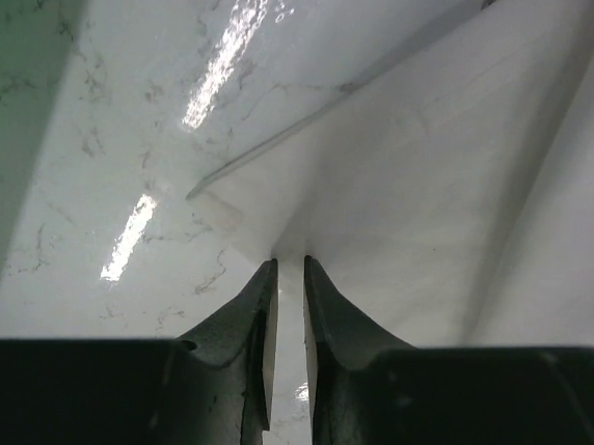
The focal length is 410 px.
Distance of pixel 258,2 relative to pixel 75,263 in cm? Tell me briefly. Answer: Roughly 13.1 centimetres.
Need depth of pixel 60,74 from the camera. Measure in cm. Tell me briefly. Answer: 12.6 centimetres or so.
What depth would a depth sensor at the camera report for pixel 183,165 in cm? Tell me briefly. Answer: Close to 13.9 centimetres.
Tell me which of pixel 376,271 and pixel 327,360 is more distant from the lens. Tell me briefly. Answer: pixel 376,271
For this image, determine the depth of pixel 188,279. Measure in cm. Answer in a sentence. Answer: I'd estimate 16.9 centimetres.
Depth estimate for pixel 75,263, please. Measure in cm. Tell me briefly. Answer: Approximately 17.3 centimetres.
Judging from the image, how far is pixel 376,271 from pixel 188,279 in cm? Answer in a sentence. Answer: I'd say 7.7 centimetres.
